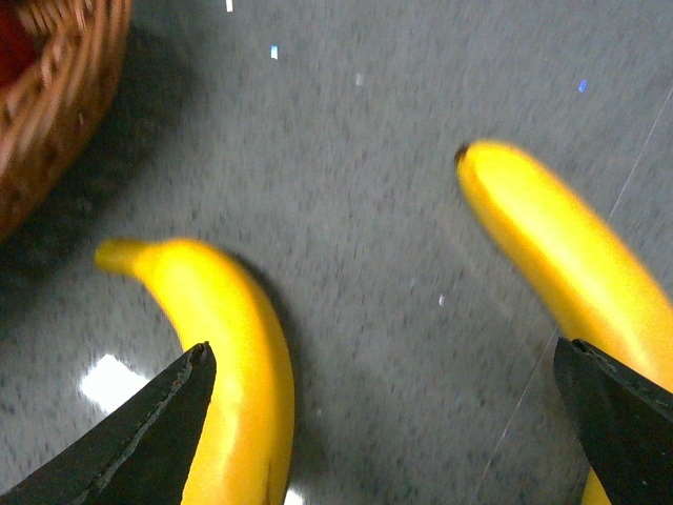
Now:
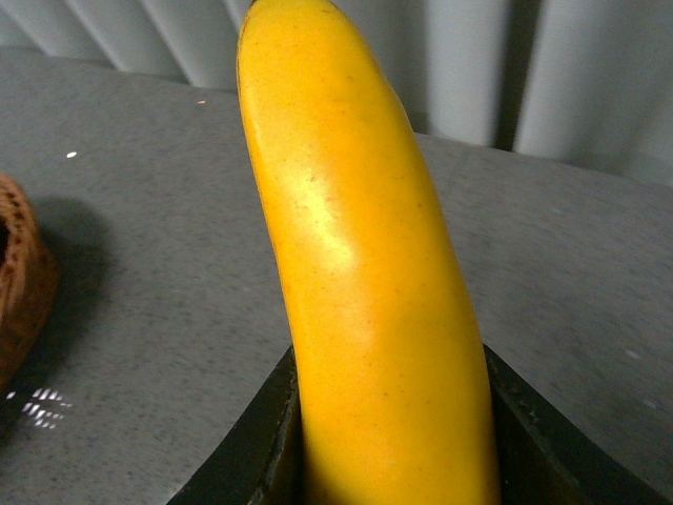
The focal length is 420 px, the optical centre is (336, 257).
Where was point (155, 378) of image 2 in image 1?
[315, 202]
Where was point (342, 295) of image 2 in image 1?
moved
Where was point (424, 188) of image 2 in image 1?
moved
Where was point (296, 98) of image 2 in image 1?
moved
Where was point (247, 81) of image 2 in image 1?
moved
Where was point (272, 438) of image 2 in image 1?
on the gripper
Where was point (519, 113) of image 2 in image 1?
out of view
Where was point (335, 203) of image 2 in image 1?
moved
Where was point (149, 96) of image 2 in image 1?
out of view
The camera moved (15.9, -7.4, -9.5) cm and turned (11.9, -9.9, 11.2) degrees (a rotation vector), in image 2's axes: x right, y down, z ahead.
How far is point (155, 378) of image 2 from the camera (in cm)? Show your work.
In image 1: (315, 202)
Lens distortion: small
Without the rotation = (315, 202) rotated by (-11.9, 9.9, -11.2) degrees = (386, 287)
Shift in x = 386 - 155 = 231 px
Pixels from centre = 386 - 336 = 50 px
Depth = (focal length · move right - pixels from centre · move ahead) / shift = (420 · 15.9 - 50 · (-9.5)) / 231 = (6678 - (-475)) / 231 = 7153 / 231 = 31.0 cm
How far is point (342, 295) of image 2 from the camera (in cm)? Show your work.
In image 1: it moved, so can't triangulate
Depth ≈ 7.0 cm
